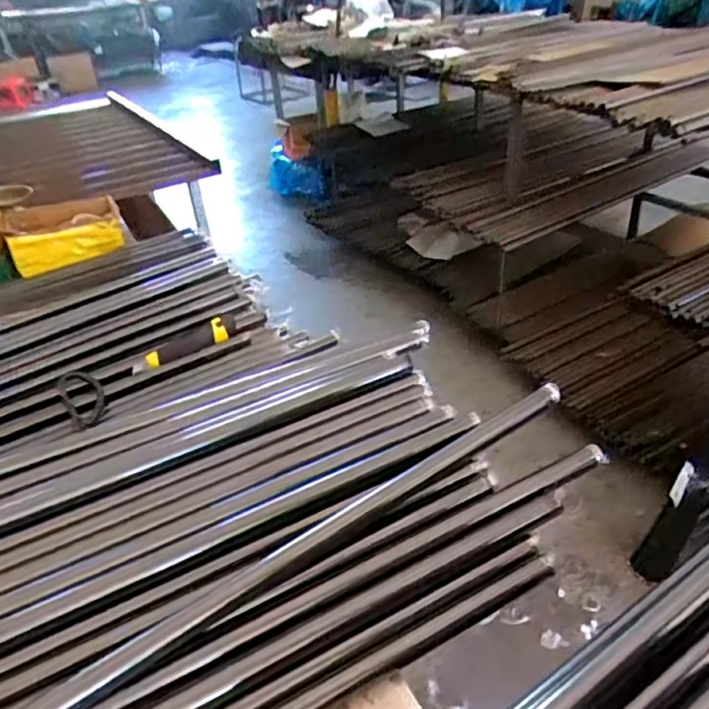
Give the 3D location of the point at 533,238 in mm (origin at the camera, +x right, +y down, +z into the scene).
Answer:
(597, -387, 1946)

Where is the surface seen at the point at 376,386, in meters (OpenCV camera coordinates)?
(0.026, 0.038, 0.690)

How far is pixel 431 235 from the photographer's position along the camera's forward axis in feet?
8.778

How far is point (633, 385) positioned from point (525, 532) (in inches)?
48.90

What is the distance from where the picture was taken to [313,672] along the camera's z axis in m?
0.478

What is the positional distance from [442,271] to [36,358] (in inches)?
80.47

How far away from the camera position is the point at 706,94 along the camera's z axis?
1502mm

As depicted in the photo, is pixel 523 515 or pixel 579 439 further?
pixel 579 439

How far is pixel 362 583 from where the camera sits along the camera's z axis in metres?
0.520

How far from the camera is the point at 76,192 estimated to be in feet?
6.854

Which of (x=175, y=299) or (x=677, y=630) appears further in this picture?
(x=175, y=299)

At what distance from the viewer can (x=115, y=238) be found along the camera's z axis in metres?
1.148

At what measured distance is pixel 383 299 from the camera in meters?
2.810

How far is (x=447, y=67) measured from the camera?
193.3 centimetres

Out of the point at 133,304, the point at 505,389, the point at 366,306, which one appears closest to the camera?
the point at 133,304

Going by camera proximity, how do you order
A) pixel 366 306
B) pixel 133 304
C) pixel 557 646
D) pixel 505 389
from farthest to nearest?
pixel 366 306 → pixel 505 389 → pixel 557 646 → pixel 133 304

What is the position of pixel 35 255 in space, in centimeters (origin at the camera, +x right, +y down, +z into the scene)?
(-60.5, -18.7, 111.7)

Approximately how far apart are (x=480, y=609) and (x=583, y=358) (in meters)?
1.392

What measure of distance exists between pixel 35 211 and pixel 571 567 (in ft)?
4.814

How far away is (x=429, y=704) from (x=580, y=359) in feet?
3.458

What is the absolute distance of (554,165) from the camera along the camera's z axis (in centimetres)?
215.8

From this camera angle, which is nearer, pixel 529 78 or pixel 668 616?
pixel 668 616

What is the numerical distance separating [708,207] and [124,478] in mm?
2604
